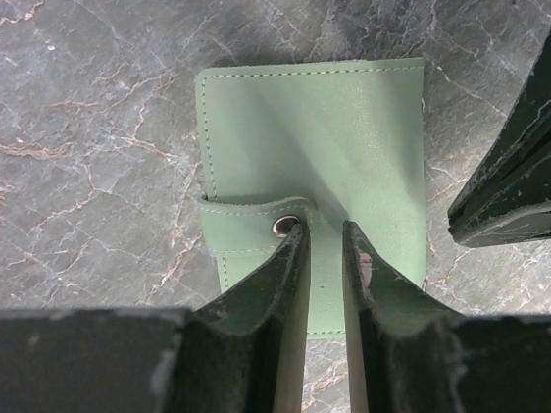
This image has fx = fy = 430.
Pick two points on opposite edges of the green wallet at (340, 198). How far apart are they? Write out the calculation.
Actual span ~ 8.2 cm
Opposite edges: (200, 204), (424, 196)
Span in the image = sqrt((424 - 200)**2 + (204 - 196)**2) = 224 px
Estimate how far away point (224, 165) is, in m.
0.15
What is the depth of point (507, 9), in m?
0.15
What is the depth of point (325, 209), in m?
0.15
